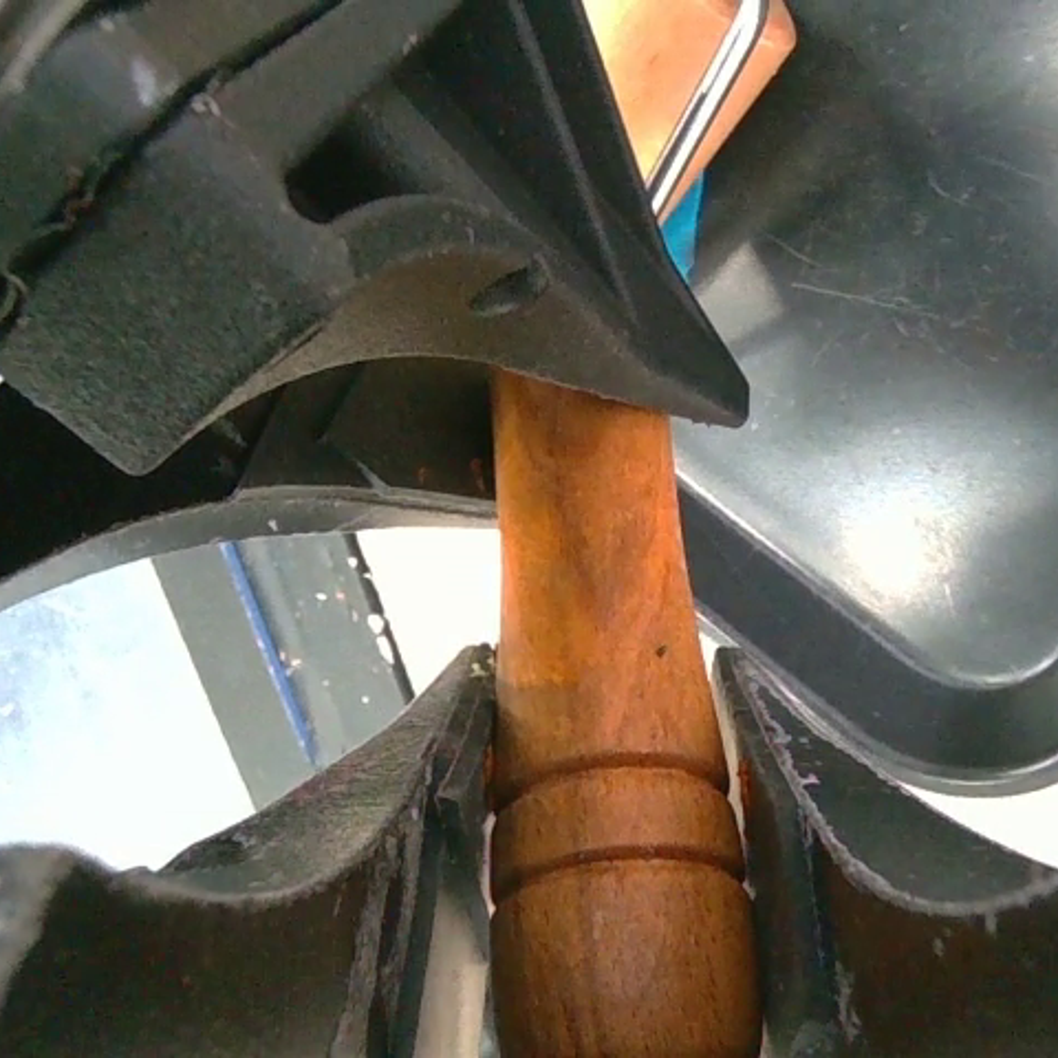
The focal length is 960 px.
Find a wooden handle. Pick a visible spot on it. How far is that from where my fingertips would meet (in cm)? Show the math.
Where the fingertips would meet: pixel (616, 667), depth: about 14.9 cm
Wooden handle: pixel (624, 975), depth: about 9.4 cm
Ahead = object depth - fingertip depth = 9.4 - 14.9 = -5.5 cm
Right of the fingertips: about 0.2 cm
Down from the fingertips: about 2.3 cm
Total distance = sqrt(ahead^2 + right^2 + down^2) = sqrt((-5.5)^2 + 0.2^2 + 2.3^2) = 6.0 cm
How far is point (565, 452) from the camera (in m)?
0.133
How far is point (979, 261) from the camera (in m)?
0.190
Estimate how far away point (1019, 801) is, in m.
0.220
